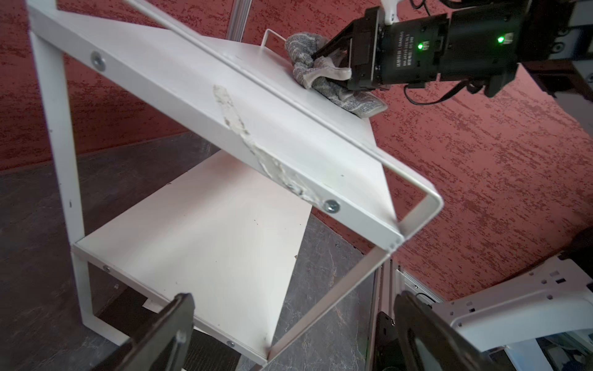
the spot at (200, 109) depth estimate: 9.7 cm
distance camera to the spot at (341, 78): 22.0 cm
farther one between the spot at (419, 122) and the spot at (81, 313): The spot at (419, 122)
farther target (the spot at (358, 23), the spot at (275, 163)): The spot at (358, 23)
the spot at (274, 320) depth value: 21.7 cm
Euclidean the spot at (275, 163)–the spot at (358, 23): 19.2 cm
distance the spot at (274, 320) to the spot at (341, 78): 24.7 cm
